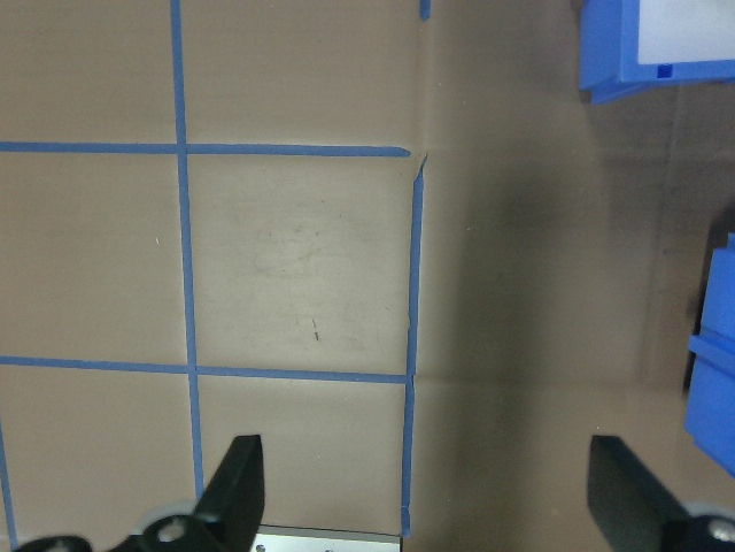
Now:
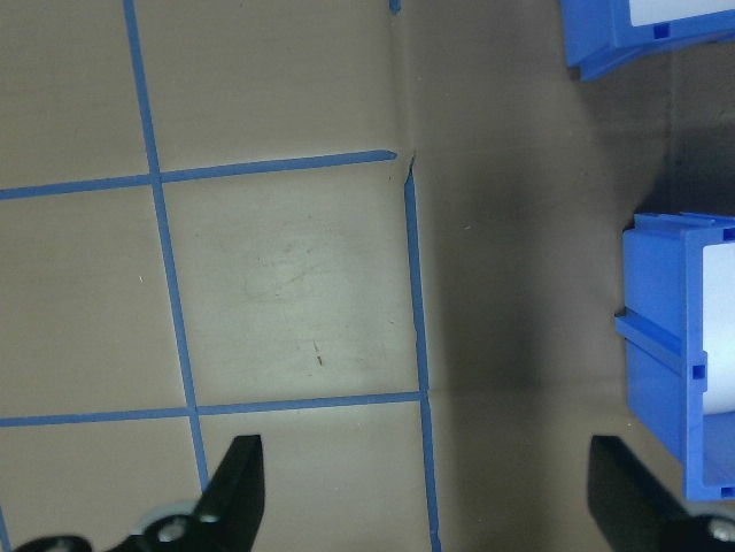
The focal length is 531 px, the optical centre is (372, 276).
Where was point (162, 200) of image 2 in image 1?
[186, 170]
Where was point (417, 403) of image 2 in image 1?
[403, 385]
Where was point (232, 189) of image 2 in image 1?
[252, 167]
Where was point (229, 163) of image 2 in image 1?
[252, 143]
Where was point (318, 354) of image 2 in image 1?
[316, 330]
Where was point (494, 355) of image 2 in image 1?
[479, 350]
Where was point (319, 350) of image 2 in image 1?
[317, 326]
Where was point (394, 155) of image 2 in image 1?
[408, 153]
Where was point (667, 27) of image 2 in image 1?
[670, 68]
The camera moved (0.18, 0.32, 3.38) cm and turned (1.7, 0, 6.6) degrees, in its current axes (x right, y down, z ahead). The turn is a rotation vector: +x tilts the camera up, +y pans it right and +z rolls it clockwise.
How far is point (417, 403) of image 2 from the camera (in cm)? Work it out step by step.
Same point in image 1: (403, 385)
Lens distortion: small
Corrected for the turn = (403, 385) rotated by (-1.7, 0, -6.6) degrees = (417, 397)
Shift in y = 397 - 403 = -6 px, too small to triangulate
Estimated depth ≈ 53.5 cm
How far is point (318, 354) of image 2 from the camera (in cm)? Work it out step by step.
Same point in image 1: (316, 330)
Lens distortion: small
Corrected for the turn = (316, 330) rotated by (-1.7, 0, -6.6) degrees = (323, 352)
Shift in x = 323 - 318 = 5 px, too small to triangulate
Estimated depth ≈ 53.3 cm
